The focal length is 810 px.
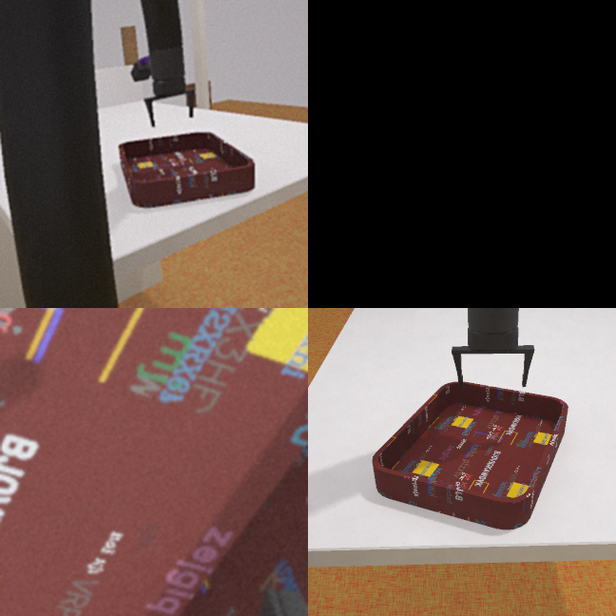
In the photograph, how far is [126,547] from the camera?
236mm

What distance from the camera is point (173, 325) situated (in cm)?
19.4

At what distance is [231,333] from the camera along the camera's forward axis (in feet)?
0.65

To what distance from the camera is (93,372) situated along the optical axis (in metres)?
0.20
